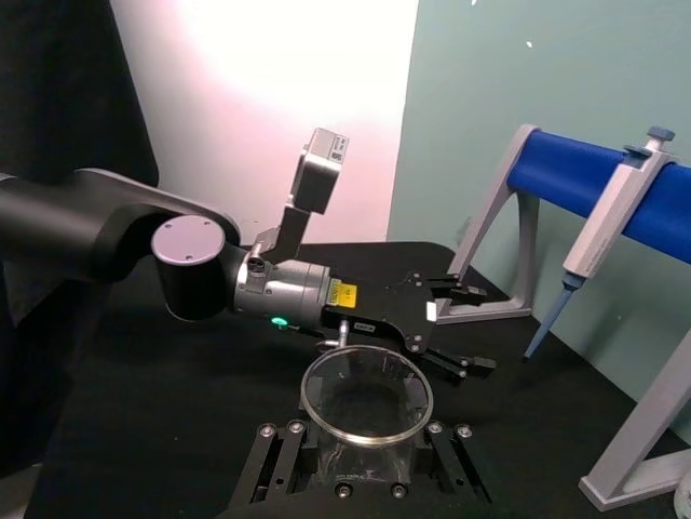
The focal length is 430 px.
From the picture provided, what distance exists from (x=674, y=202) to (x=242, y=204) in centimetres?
87.0

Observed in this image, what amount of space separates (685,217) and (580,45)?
0.316 meters

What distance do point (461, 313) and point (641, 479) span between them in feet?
0.912

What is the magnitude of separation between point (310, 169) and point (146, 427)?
11.44 inches

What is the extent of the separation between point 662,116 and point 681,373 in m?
0.284

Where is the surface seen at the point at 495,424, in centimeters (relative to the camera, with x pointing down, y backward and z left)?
(16.7, -42.9, -15.5)

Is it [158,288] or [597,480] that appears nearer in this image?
[597,480]

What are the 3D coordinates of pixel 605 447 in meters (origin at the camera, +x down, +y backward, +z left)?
(0.185, -0.416, -0.259)

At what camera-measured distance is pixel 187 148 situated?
3.117 feet

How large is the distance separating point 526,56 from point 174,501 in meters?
0.706

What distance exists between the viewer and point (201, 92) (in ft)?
2.968

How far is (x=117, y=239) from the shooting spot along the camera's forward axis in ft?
1.164

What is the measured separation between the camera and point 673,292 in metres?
0.447

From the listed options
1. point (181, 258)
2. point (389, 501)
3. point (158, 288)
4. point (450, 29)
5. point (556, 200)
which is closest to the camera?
point (389, 501)

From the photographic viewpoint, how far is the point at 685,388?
31.1cm

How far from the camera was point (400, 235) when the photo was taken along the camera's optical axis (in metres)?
1.093

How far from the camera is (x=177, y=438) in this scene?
1.234ft

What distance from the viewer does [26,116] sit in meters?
0.567

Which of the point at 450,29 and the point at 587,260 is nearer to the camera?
the point at 587,260

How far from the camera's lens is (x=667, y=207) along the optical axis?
0.349 meters

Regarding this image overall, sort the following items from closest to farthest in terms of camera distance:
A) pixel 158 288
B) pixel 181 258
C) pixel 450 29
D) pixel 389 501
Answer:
pixel 389 501 → pixel 181 258 → pixel 158 288 → pixel 450 29

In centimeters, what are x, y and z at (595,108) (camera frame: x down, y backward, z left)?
(-18.8, -52.3, -31.4)

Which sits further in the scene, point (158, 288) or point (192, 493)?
point (158, 288)
